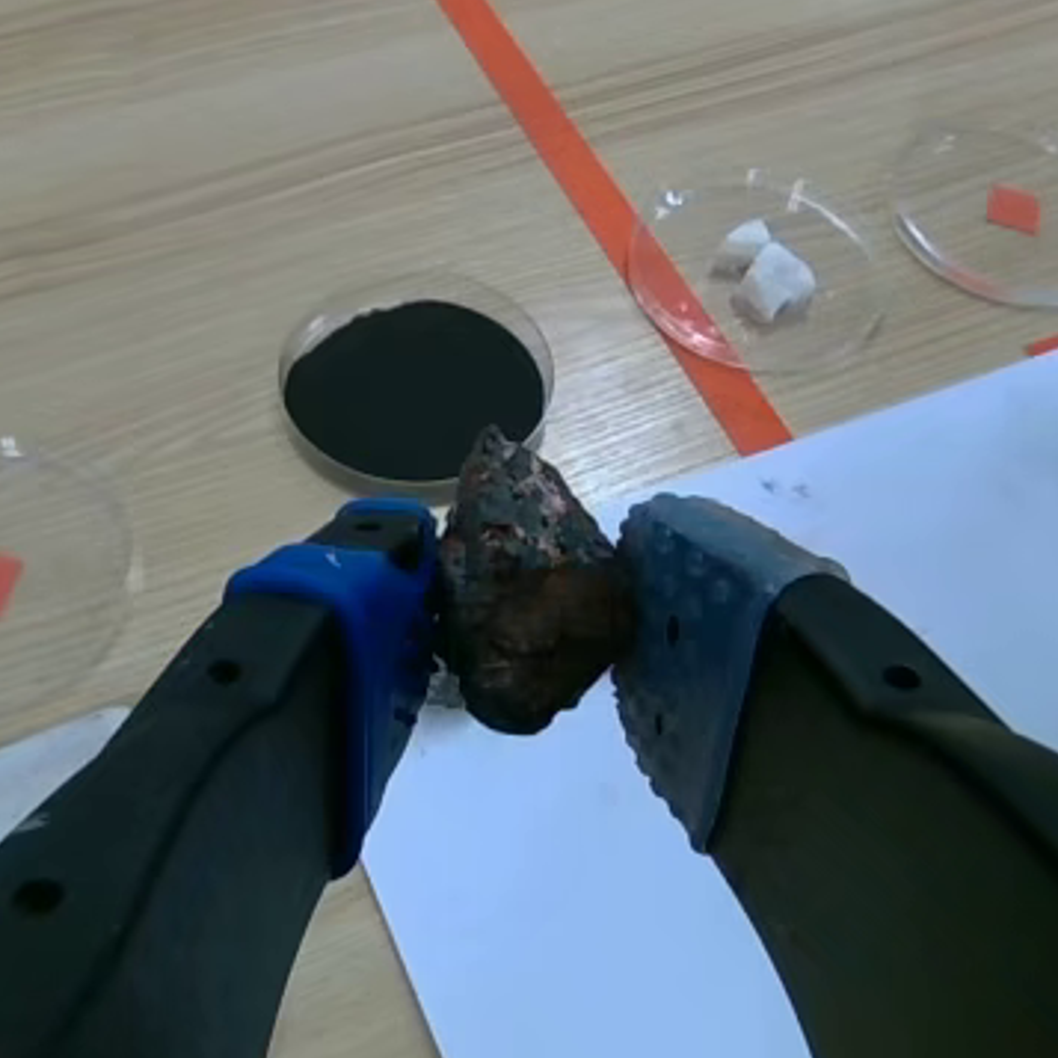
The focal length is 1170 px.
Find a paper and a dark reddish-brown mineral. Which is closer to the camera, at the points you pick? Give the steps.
Paper: at (1015, 508), depth ≈ 36.6 cm
Dark reddish-brown mineral: at (540, 606), depth ≈ 14.0 cm
Depths: 14.0 < 36.6
Closer to the camera: dark reddish-brown mineral
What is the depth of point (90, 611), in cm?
33.8
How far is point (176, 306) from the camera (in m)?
0.40
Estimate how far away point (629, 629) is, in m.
0.14
